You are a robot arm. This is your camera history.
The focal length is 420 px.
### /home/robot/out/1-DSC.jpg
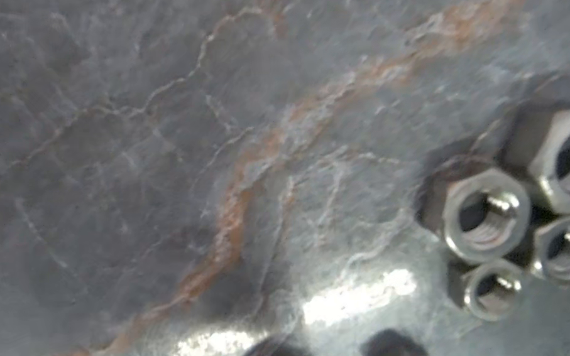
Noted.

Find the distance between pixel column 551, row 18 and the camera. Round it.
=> Looks like 12 centimetres.
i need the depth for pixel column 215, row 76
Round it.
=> Roughly 11 centimetres.
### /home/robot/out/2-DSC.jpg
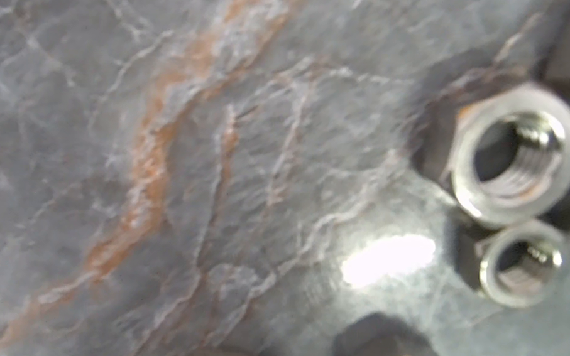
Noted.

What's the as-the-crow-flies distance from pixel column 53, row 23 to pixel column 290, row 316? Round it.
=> roughly 7 centimetres
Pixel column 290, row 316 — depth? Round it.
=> The camera is 9 centimetres from pixel column 290, row 316.
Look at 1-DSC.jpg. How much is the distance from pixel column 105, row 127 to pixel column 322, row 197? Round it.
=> Close to 6 centimetres.
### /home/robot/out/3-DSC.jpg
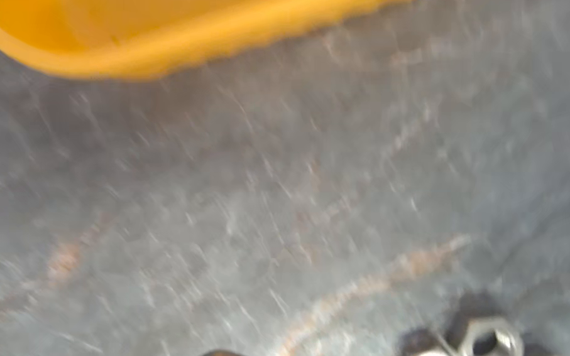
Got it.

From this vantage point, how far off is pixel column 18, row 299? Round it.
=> That's 19 centimetres.
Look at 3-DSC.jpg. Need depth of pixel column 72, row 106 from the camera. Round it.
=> 19 centimetres.
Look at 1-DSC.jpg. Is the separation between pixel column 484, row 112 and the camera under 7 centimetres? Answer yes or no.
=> no
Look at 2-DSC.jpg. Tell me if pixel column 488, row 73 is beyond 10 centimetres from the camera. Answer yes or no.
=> no
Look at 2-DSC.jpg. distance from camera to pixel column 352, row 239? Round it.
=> It's about 9 centimetres away.
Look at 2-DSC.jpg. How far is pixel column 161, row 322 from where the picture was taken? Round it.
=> It's roughly 9 centimetres from the lens.
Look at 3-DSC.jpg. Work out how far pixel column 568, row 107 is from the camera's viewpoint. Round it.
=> 21 centimetres from the camera.
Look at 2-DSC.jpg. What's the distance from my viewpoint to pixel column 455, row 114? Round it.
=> It's roughly 8 centimetres from the lens.
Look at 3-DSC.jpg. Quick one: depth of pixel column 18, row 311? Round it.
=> It's about 19 centimetres away.
